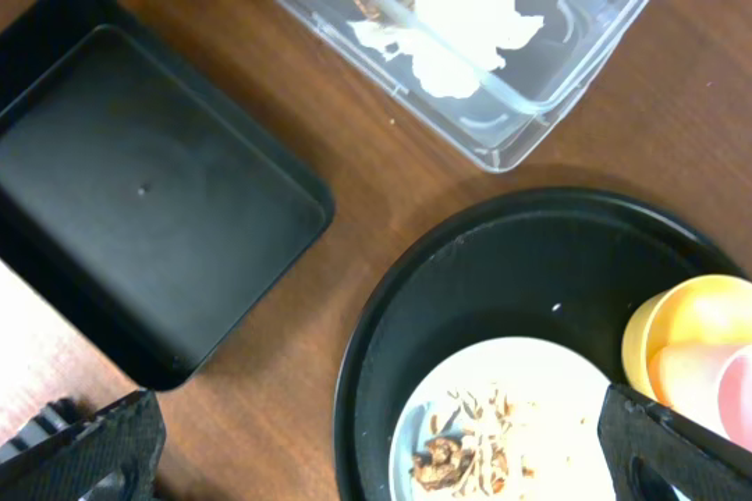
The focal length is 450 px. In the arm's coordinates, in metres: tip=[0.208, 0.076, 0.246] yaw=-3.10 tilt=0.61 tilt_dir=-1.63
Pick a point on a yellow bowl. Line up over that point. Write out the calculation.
Yellow bowl: at (713, 311)
Spot straight below the gripper: (359, 346)
Gap right in the picture: about 0.267 m
Gap up in the picture: about 0.027 m
Picture right, in the arm's axes = (cos(yaw), sin(yaw)) = (cos(-3.10), sin(-3.10)) = (-0.999, -0.042)
Picture up, in the arm's axes = (-sin(yaw), cos(yaw)) = (0.042, -0.999)
Move = gap right * picture right + gap up * picture up = 0.267 * (-0.999, -0.042) + 0.027 * (0.042, -0.999) = (-0.266, -0.038) m
Goal = tip + move = (0.208, 0.076) + (-0.266, -0.038) = (-0.058, 0.038) m
Distance to move = sqrt((-0.266)^2 + (-0.038)^2) = 0.269 m
Lined up before moving (within 0.02 m)? 0.269 >= 0.02, so no
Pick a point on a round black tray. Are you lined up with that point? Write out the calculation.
Round black tray: at (543, 263)
Spot straight below the gripper: (359, 346)
Gap right in the picture: about 0.147 m
Gap up in the picture: about 0.065 m
Picture right, in the arm's axes = (cos(yaw), sin(yaw)) = (cos(-3.10), sin(-3.10)) = (-0.999, -0.042)
Picture up, in the arm's axes = (-sin(yaw), cos(yaw)) = (0.042, -0.999)
Move = gap right * picture right + gap up * picture up = 0.147 * (-0.999, -0.042) + 0.065 * (0.042, -0.999) = (-0.144, -0.071) m
Goal = tip + move = (0.208, 0.076) + (-0.144, -0.071) = (0.064, 0.005) m
Distance to move = sqrt((-0.144)^2 + (-0.071)^2) = 0.161 m
Lined up (within 0.02 m)? 0.161 >= 0.02, so no
